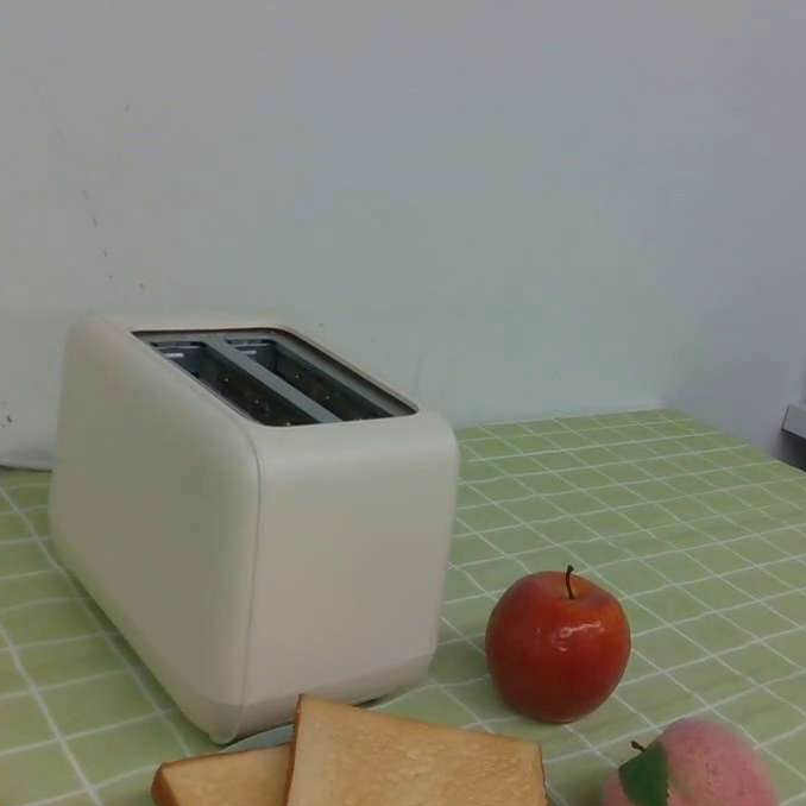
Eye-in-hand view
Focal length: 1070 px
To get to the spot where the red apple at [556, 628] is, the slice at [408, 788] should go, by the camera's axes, 0.07 meters to the right, 0.05 meters up and 0.12 meters forward.
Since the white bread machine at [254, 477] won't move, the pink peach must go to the left in the image to meet it.
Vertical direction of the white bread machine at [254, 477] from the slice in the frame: up
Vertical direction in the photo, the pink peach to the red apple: up.
